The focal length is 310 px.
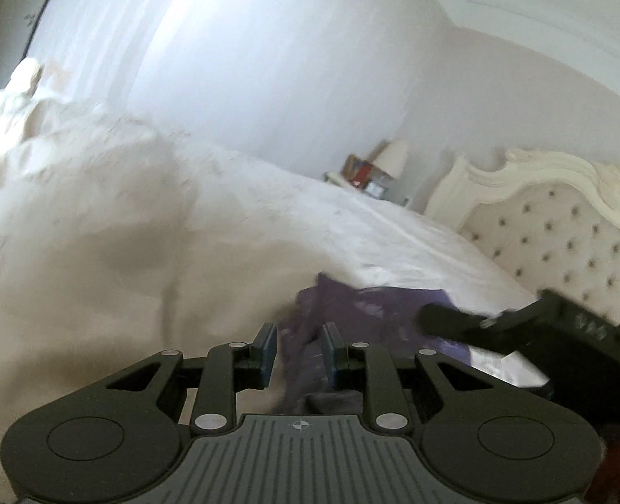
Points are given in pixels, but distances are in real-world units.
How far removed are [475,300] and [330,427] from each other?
1.000 metres

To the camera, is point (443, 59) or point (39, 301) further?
point (443, 59)

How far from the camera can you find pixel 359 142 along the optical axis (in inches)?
71.04

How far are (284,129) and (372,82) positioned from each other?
23.62 inches

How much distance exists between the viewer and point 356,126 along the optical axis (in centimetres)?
171.5

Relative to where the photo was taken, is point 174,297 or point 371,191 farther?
point 371,191

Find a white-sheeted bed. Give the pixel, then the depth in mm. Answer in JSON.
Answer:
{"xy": [386, 241], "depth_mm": 910}

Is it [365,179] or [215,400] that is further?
[365,179]

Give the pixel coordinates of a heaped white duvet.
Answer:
[77, 233]

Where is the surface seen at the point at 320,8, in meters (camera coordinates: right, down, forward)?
(0.060, -1.147, 1.115)

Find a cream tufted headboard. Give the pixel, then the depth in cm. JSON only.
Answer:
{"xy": [551, 233], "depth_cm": 117.3}

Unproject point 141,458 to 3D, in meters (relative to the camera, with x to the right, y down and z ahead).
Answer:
(-0.033, 0.040, 0.044)

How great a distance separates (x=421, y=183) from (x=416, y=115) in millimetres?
485

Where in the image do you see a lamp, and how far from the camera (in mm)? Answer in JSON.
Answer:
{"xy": [394, 155], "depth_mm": 1776}

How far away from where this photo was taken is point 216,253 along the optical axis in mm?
409

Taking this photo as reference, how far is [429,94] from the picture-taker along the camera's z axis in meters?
1.749

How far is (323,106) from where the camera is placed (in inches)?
59.79

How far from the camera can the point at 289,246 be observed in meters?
0.566

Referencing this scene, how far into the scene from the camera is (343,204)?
1.000 metres

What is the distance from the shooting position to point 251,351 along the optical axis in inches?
4.02

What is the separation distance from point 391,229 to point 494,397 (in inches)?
40.49
